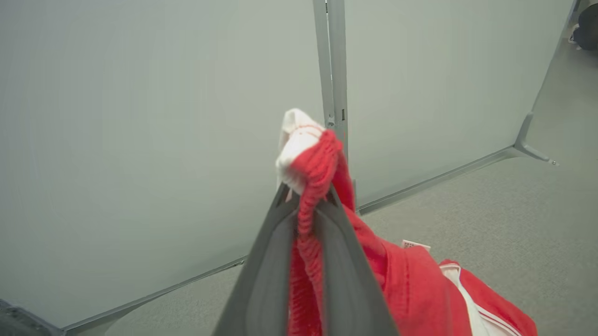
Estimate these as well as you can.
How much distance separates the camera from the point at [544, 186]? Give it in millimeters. 511mm
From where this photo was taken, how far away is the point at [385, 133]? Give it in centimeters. 75.3cm
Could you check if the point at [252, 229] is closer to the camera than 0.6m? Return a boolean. false
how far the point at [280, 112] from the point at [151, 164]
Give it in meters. 0.330m
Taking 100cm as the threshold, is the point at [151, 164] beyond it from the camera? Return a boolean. false
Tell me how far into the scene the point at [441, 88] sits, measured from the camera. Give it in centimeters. 74.3cm
